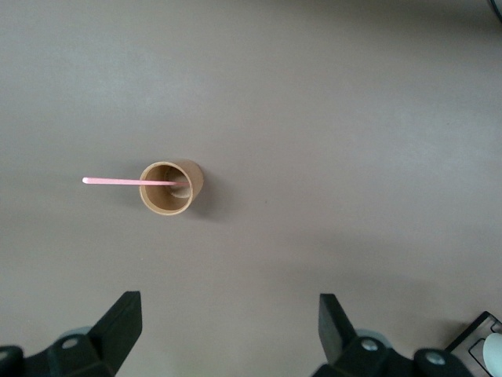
The chopstick located at (127, 181) is at a depth of 418 millimeters.
Aligning the TCP with the chopstick located at (127, 181) requires a shift to the left.
